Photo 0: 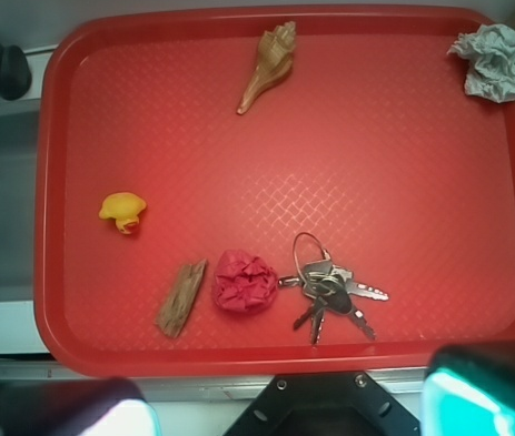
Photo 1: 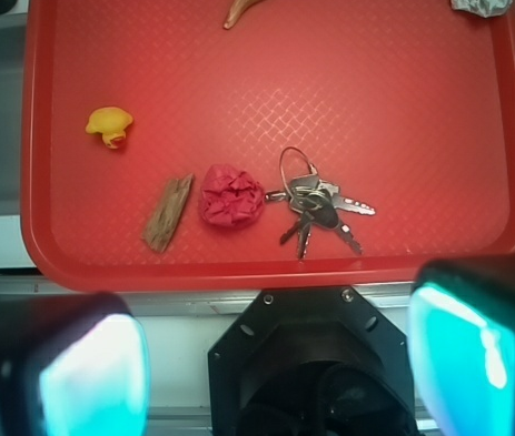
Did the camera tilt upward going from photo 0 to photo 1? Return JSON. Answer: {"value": "no"}
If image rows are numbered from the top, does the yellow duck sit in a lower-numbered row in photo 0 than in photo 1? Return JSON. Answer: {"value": "no"}
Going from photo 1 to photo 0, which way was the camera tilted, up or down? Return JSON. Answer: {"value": "up"}
